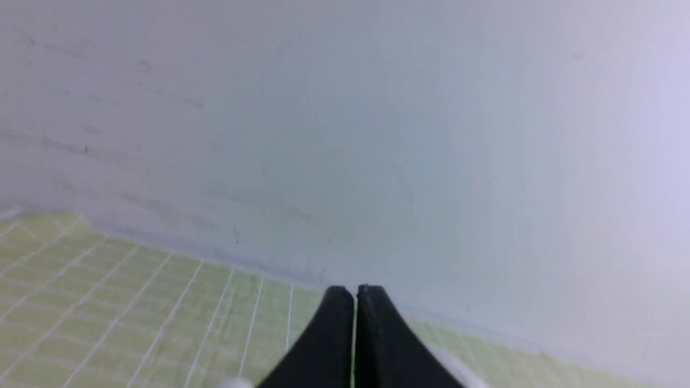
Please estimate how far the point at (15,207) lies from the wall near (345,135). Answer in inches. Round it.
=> From the point at (15,207) to the wall near (345,135) it is 19 inches.
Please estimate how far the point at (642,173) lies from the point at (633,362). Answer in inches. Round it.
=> From the point at (642,173) to the point at (633,362) it is 14 inches.
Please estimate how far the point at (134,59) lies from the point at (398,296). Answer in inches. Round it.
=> From the point at (134,59) to the point at (398,296) it is 21 inches.
